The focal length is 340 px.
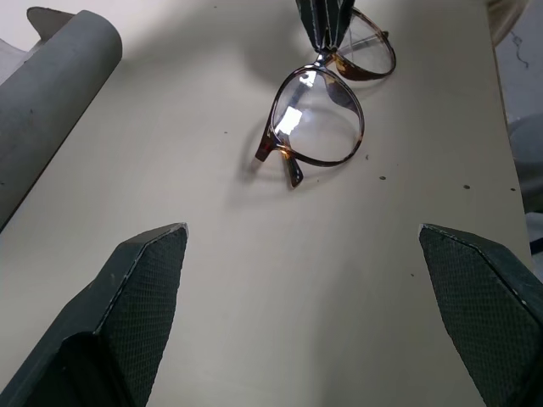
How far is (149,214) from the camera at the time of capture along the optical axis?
5.95 inches

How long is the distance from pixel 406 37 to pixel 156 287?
213 mm

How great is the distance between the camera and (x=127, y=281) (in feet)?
0.21

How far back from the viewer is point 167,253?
3.37 inches

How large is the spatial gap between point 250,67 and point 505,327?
185 mm

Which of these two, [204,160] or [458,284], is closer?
[458,284]

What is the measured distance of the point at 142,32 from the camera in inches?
9.31

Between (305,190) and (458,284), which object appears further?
(305,190)

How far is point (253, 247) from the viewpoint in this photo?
13.9cm

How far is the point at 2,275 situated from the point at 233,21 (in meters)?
0.20

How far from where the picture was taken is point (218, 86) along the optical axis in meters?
0.20

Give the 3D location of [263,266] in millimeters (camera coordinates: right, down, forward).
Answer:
(-4, 25, 134)

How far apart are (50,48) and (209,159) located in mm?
104

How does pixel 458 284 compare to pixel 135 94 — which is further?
pixel 135 94

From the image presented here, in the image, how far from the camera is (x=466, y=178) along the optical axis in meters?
0.15

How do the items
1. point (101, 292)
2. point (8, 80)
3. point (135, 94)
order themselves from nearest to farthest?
point (101, 292), point (8, 80), point (135, 94)

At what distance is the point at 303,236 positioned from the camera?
14.1cm

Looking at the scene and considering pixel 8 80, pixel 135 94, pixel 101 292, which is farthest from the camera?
pixel 135 94

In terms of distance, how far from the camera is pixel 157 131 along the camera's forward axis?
18.0cm

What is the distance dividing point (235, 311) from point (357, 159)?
3.53 inches

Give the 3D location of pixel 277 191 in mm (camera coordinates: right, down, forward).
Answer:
(2, -6, 154)

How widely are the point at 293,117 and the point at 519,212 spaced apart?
112 mm

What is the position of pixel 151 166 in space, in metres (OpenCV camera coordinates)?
(-0.060, -0.019, 0.167)
